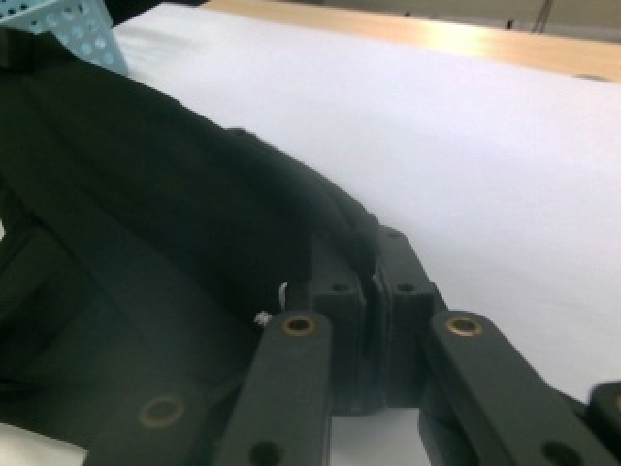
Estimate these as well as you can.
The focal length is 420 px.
| farther of the point at <369, 259> and the point at <491, 43> | the point at <491, 43> |
| depth to the point at <550, 270> | 18.6 centimeters |
| camera-to-point at <519, 292> distance | 18.2 centimeters |
